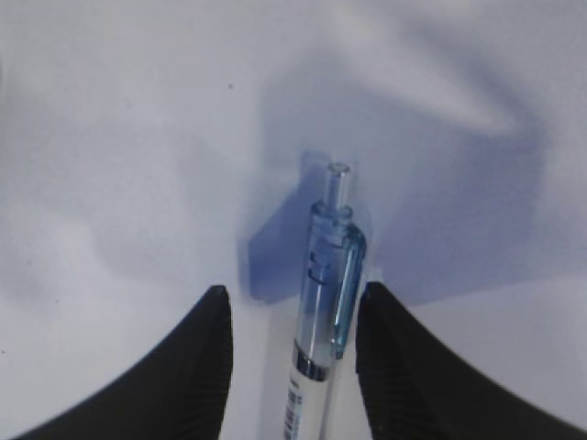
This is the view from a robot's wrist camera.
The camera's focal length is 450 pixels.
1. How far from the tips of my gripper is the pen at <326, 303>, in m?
0.010 m
